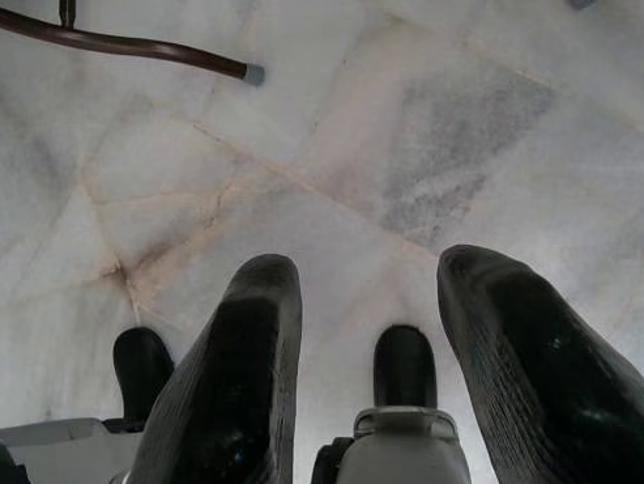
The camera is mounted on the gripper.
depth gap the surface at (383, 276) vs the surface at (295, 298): 57 cm
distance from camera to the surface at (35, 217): 74 cm
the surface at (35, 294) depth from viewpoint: 73 cm
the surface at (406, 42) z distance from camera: 68 cm
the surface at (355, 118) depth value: 68 cm
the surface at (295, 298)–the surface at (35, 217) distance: 76 cm
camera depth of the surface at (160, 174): 71 cm
